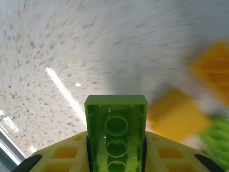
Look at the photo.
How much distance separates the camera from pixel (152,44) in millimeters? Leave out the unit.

130

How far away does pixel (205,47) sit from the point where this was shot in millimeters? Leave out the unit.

131

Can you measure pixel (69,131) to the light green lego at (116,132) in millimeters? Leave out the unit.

95

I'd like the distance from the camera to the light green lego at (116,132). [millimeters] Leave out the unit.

75

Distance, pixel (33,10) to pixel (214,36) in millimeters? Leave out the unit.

166

